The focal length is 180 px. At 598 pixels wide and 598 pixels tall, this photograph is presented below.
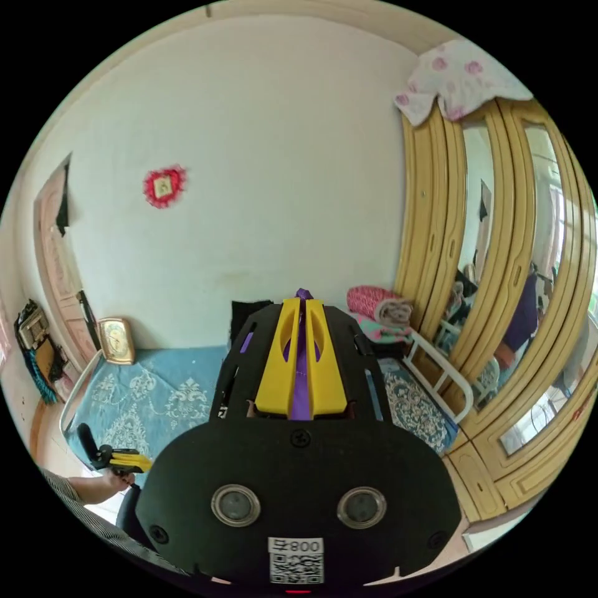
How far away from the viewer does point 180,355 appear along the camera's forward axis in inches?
51.19

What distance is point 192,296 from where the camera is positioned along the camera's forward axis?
123.1 centimetres

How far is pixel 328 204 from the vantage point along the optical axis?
1.12m

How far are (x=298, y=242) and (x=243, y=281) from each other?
1.614 feet

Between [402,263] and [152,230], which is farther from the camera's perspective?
[402,263]

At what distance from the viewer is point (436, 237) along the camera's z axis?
986 millimetres

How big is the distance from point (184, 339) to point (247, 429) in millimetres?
1719

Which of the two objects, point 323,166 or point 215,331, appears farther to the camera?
point 215,331

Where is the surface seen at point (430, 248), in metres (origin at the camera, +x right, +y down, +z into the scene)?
(0.953, -0.410, 1.063)

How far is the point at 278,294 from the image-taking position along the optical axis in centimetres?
135.2

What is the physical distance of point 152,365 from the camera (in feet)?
3.72

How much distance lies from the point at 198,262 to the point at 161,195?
584 mm

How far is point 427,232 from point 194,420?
2024 mm

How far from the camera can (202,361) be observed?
1.27m

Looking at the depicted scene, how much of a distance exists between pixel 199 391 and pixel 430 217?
6.758ft

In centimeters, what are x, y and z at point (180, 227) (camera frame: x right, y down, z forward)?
(-85.8, -54.3, 99.8)

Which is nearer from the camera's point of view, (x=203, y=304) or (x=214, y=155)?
(x=214, y=155)

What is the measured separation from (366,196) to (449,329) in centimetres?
126.8

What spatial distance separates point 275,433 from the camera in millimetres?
46

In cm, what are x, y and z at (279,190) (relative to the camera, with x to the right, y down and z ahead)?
(-15.3, -75.3, 102.6)

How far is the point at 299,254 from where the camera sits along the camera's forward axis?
1246 millimetres
